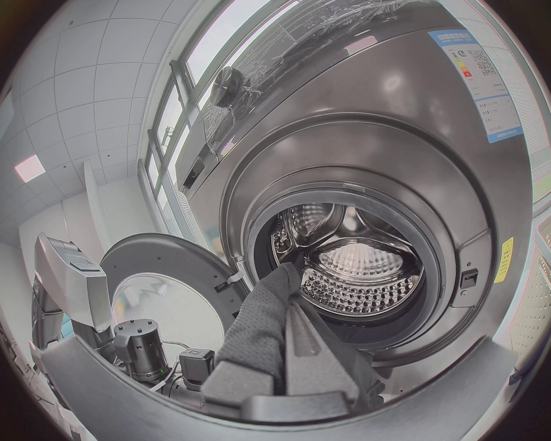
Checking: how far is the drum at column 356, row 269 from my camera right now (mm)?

About 464 mm.

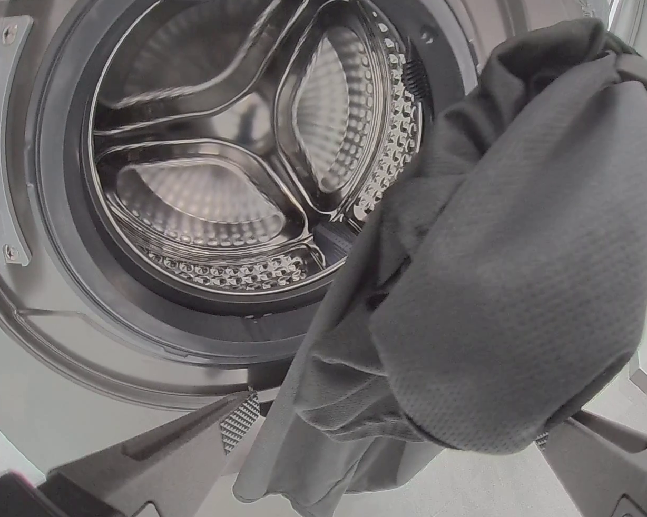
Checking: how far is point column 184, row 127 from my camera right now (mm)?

About 359 mm.

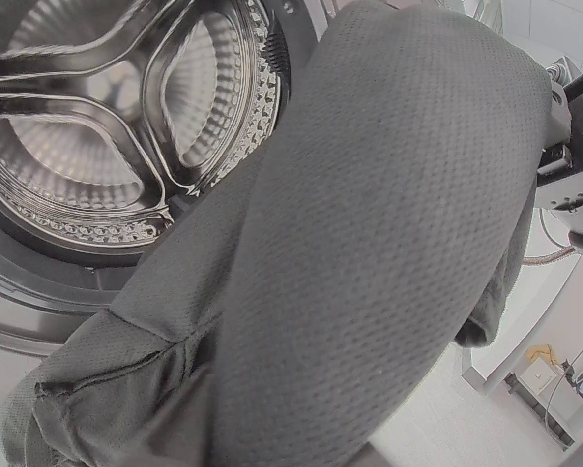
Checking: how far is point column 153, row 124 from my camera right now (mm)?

About 373 mm.

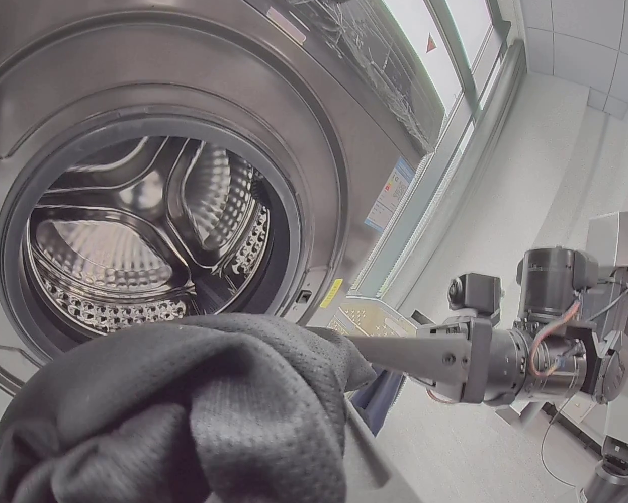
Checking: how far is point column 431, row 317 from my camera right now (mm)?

About 2179 mm.

